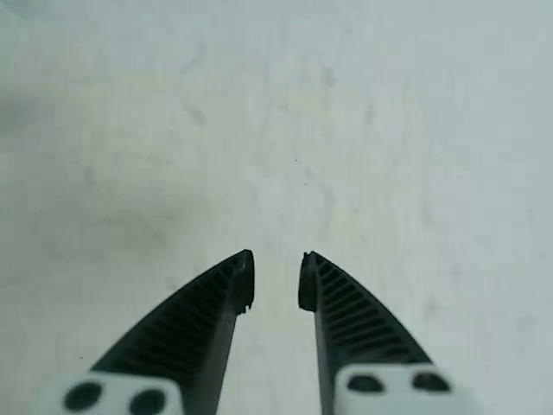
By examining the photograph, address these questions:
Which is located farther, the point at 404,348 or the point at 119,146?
the point at 119,146

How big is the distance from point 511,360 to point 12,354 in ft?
0.900

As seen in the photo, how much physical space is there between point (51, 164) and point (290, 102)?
14.7 cm

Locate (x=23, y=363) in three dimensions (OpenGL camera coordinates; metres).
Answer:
(-0.140, -0.083, -0.207)

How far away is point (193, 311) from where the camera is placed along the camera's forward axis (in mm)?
102

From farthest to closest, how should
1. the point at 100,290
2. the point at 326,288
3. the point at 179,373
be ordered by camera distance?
the point at 100,290, the point at 326,288, the point at 179,373

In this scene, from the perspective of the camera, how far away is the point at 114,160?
0.232 m

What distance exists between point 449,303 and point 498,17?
19.5 centimetres

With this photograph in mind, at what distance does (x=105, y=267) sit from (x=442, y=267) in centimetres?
19.3

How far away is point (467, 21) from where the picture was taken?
262mm

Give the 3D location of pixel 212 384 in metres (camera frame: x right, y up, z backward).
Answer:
(-0.017, -0.042, -0.093)

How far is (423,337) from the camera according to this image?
22.0 centimetres

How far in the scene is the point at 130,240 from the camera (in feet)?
0.734

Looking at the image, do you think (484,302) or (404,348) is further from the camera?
(484,302)

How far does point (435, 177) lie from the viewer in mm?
240

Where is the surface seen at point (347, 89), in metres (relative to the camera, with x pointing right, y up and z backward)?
(0.039, 0.076, -0.249)

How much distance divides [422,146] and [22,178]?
0.784 feet

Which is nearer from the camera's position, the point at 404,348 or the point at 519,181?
the point at 404,348

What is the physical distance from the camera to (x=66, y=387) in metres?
0.073

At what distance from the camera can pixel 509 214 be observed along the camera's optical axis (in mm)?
237

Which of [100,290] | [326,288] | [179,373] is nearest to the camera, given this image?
[179,373]

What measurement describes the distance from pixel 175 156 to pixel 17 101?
10.1cm

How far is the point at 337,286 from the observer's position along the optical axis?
11.6 centimetres
